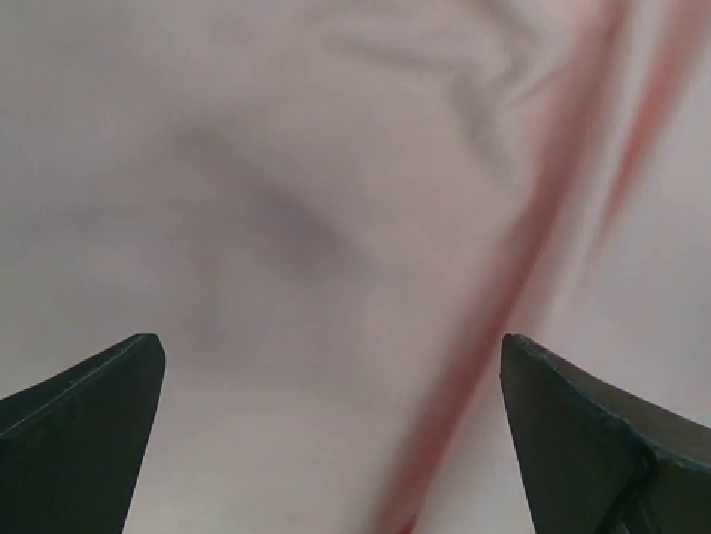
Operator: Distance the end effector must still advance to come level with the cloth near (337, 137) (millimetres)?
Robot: Roughly 81 mm.
